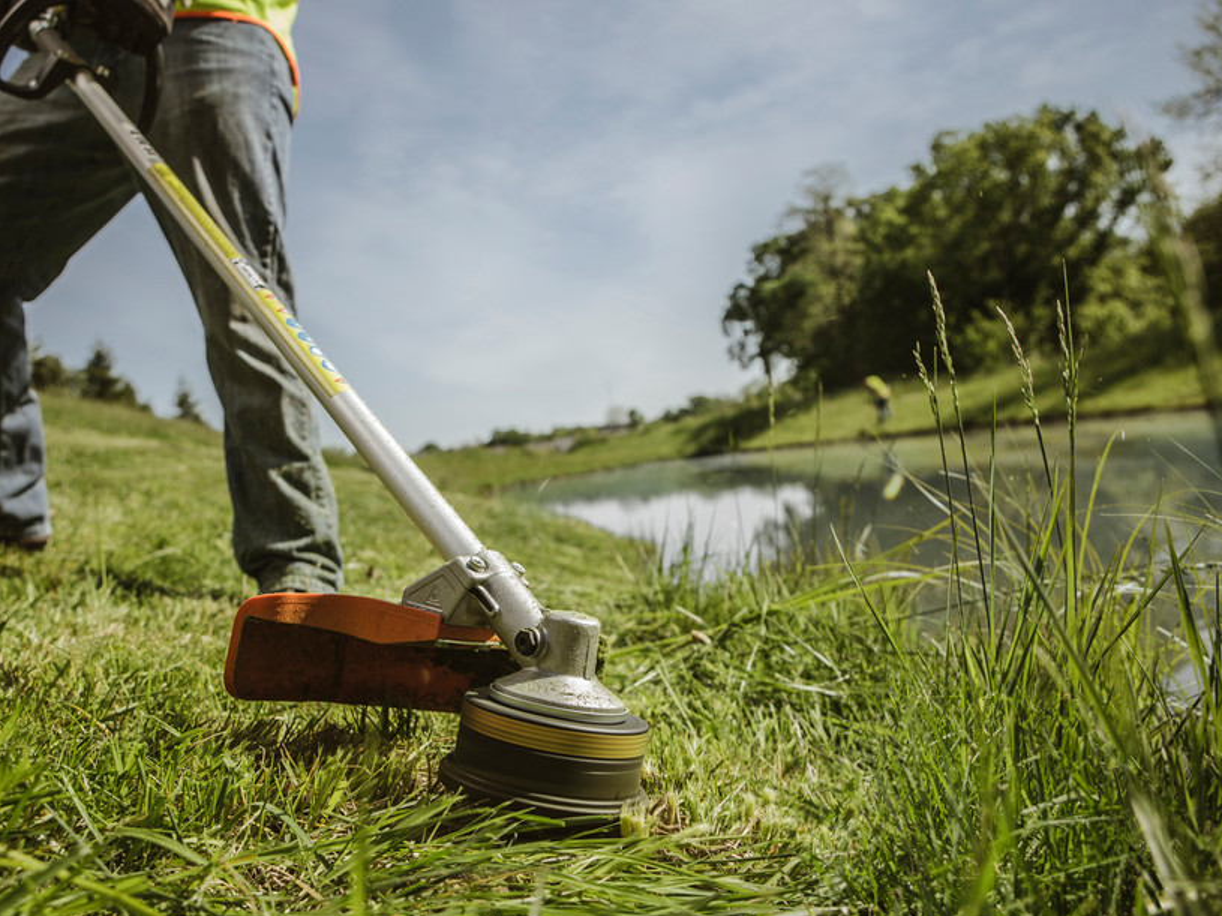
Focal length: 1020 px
the depth at the metal shaft at 305,356? (in centimetres) Format: JSON
Answer:
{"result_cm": 97.3}
Is point 26,201 nearer to the point the photo was taken from than the string trimmer? Format: JSON
Answer:
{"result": false}
What is the direct line distance between point 528,819 and the trimmer cutting head cap at 546,759? (in centimetres) Format: JSON
Answer:
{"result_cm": 4.5}
Please report the distance between the lens and the trimmer cutting head cap. (in centimetres) Format: JSON
Answer:
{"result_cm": 73.0}
Relative to point 521,766, how far back does point 293,522 sit? (in centimetres) Format: JSON
Answer:
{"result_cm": 55.2}
Point 521,766 from the string trimmer at 437,615, distance? (in centimetres) Format: JSON
Answer:
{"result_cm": 15.3}
